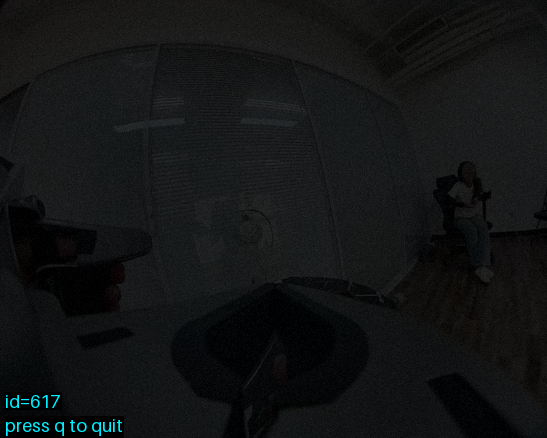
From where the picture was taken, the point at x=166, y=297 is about 28 inches away.
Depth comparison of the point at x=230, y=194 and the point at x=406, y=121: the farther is the point at x=406, y=121.
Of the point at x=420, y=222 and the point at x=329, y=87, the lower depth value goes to the point at x=329, y=87.
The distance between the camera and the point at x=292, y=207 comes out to 40 inches.
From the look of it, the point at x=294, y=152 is 41 inches from the camera.
